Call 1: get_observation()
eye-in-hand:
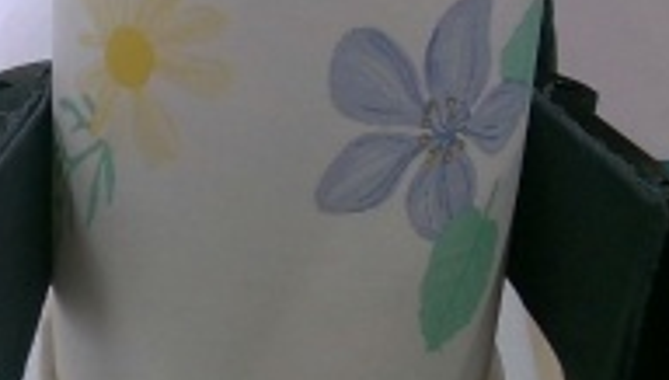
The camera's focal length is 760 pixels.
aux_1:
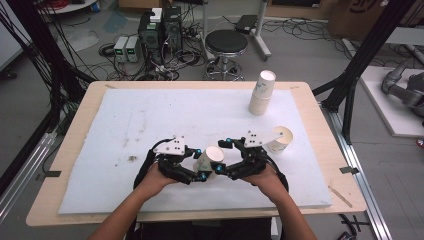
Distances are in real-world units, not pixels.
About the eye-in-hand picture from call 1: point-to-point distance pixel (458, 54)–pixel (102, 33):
3.5 centimeters
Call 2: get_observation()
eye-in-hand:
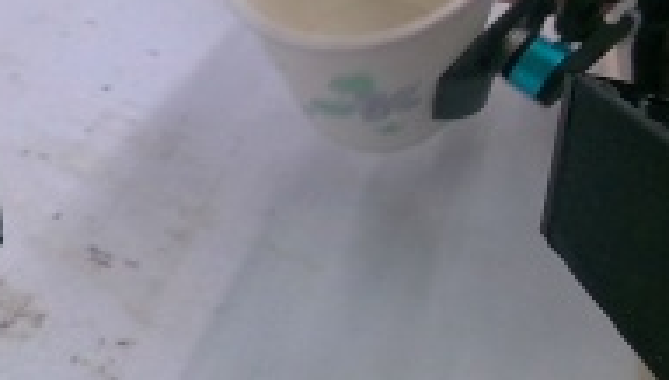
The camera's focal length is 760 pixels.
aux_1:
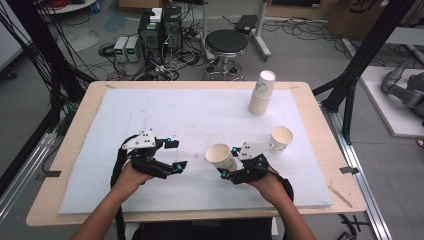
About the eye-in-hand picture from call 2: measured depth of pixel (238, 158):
27.3 centimeters
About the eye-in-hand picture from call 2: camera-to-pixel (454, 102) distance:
21.0 centimeters
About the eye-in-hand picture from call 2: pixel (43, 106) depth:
26.4 centimeters
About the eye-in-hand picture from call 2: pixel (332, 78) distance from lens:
20.0 centimeters
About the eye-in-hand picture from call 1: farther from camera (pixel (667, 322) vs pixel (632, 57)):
Pixel (632, 57)
